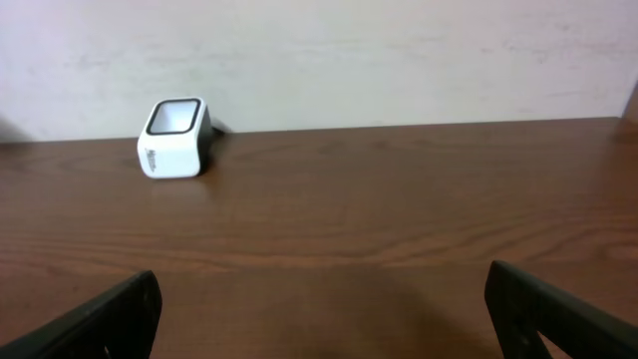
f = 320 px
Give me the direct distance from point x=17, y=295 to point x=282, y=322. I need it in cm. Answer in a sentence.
The direct distance between point x=17, y=295 and point x=282, y=322 works out to 26.3 centimetres.
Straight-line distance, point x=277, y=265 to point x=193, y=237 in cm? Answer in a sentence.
The direct distance between point x=277, y=265 and point x=193, y=237 works out to 11.1 centimetres.
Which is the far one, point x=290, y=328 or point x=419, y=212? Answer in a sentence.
Of point x=290, y=328 and point x=419, y=212, the one farther from the camera is point x=419, y=212.
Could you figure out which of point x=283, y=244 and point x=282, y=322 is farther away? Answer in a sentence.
Of point x=283, y=244 and point x=282, y=322, the one farther from the camera is point x=283, y=244.
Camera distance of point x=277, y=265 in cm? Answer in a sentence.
Point x=277, y=265 has a depth from the camera of 32.4 centimetres.
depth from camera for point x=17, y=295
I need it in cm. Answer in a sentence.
Looking through the camera, point x=17, y=295 is about 30.9 centimetres away.
